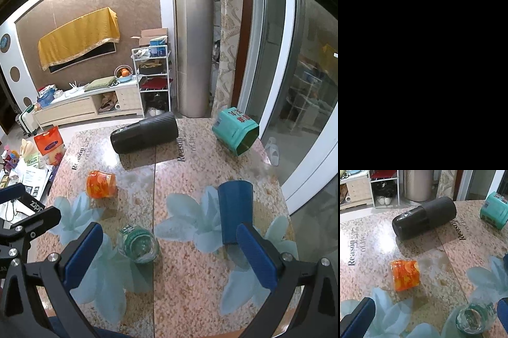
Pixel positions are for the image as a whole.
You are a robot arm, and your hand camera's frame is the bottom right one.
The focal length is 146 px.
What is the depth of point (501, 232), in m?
0.47
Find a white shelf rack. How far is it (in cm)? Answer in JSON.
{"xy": [382, 171], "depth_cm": 138.6}
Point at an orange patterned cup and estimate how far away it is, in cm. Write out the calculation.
Location: (406, 274)
Edge pixels: (403, 260), (408, 289)
Size in pixels = √((408 − 403)² + (289 − 260)²) = 29 px
Real size ≈ 5.9 cm
Distance from the camera = focal length × real size ÷ size in pixels = 146 × 5.9 ÷ 29 = 29.7 cm
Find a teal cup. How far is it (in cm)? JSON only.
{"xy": [497, 210], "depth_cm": 41.2}
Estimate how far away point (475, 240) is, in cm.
42.9
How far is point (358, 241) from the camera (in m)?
0.38
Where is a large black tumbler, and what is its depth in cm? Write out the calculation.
Location: (424, 217)
Edge pixels: (418, 205), (429, 230)
Size in pixels = √((429 − 418)² + (230 − 205)²) = 27 px
Real size ≈ 7.4 cm
Distance from the camera = focal length × real size ÷ size in pixels = 146 × 7.4 ÷ 27 = 40.0 cm
